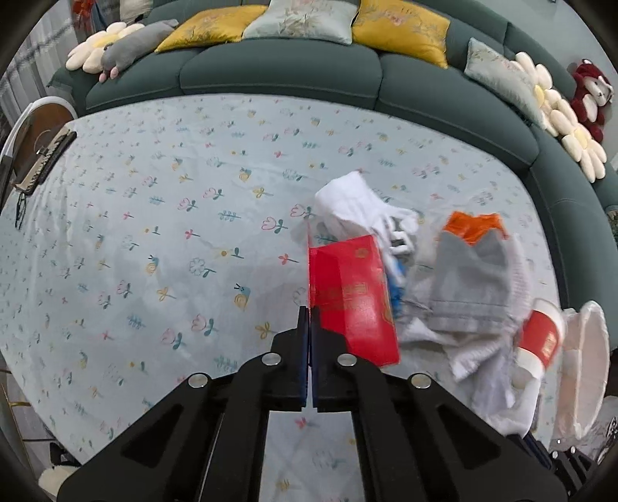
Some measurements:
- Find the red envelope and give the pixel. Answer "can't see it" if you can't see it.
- (353,297)
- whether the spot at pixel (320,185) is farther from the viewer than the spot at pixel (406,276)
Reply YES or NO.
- YES
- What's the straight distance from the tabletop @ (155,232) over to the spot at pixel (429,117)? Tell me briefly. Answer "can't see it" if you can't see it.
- About 77.4 centimeters apart.
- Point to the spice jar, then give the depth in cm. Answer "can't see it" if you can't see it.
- can't see it
